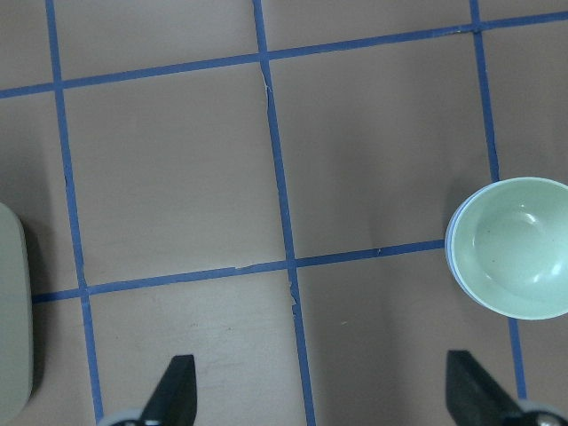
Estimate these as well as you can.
Could you work out the distance between the point at (350, 239) and the point at (169, 343)?
Options: 241 millimetres | 1011 millimetres | 493 millimetres
-> 241 millimetres
From this vantage point, how far off is the point at (161, 201)?
Options: 477 millimetres | 176 millimetres | 289 millimetres | 107 millimetres
-> 477 millimetres
What's the distance to the point at (477, 80) from the camera position?
Options: 990 millimetres | 470 millimetres | 223 millimetres
-> 470 millimetres
